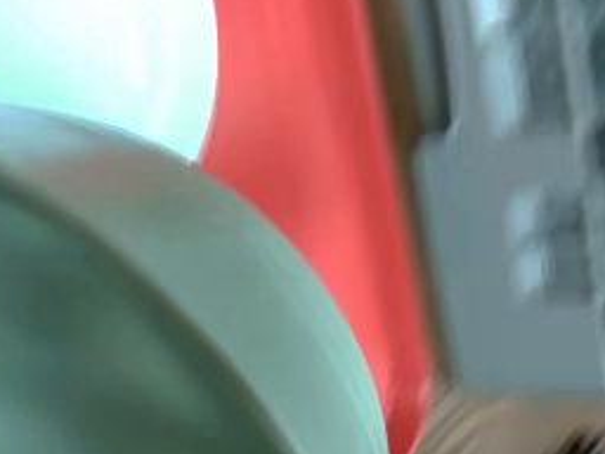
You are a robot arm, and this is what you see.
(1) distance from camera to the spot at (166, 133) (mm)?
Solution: About 306 mm
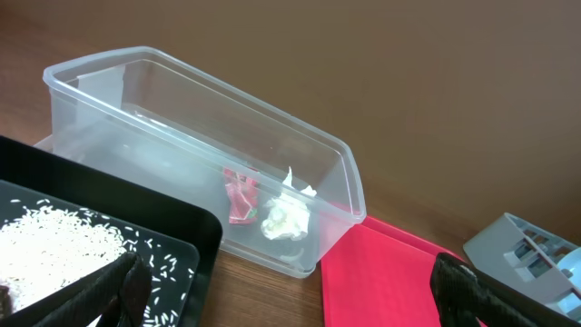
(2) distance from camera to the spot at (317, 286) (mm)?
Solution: About 327 mm
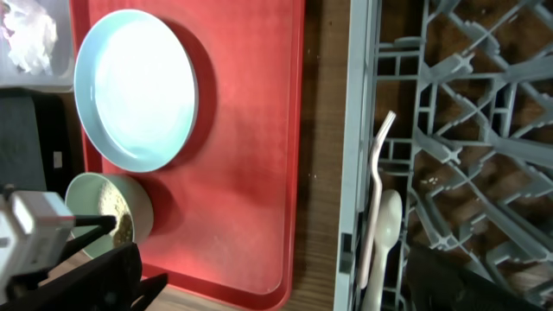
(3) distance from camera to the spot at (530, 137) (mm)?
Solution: About 212 mm
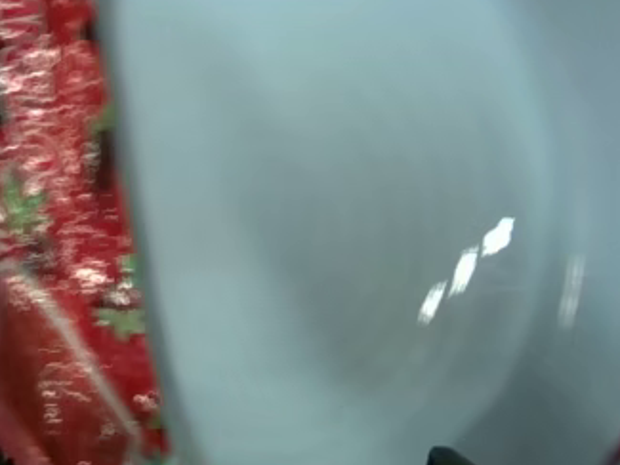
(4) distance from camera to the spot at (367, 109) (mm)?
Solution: About 144 mm
